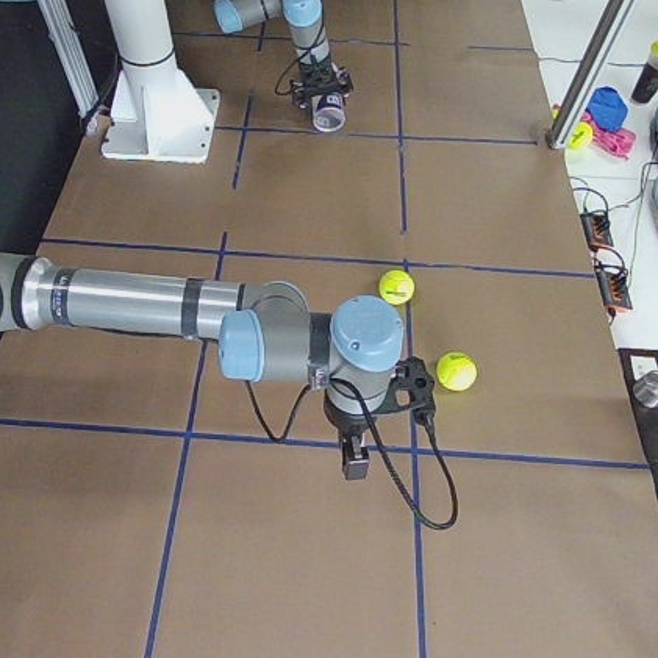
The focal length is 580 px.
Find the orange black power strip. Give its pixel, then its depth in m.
(596, 225), 1.382 m
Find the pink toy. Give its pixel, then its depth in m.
(619, 143), 1.575 m
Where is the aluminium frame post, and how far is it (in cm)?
(610, 35), 117.7 cm
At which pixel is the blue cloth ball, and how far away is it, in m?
(607, 107), 1.670 m
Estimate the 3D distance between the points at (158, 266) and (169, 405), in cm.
31.7
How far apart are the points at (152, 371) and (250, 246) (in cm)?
34.6
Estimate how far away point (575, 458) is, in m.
0.999
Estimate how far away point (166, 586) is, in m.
0.889
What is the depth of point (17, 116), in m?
1.288
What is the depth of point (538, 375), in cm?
108.8
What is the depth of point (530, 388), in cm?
107.4
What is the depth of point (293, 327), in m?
0.607
